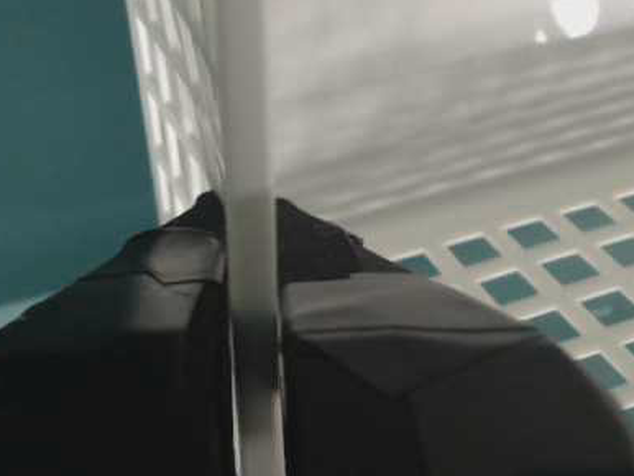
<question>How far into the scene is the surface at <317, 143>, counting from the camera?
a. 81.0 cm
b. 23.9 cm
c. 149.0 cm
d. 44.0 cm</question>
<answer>b</answer>
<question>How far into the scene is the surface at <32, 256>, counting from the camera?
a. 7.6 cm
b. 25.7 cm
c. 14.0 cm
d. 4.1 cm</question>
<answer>b</answer>
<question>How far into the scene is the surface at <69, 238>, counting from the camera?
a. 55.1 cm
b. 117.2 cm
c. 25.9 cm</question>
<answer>c</answer>
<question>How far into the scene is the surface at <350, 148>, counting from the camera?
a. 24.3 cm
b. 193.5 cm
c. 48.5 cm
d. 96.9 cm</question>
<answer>a</answer>
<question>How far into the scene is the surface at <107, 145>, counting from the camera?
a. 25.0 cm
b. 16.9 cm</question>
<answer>a</answer>
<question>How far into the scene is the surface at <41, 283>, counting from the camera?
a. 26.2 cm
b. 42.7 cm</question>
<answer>a</answer>
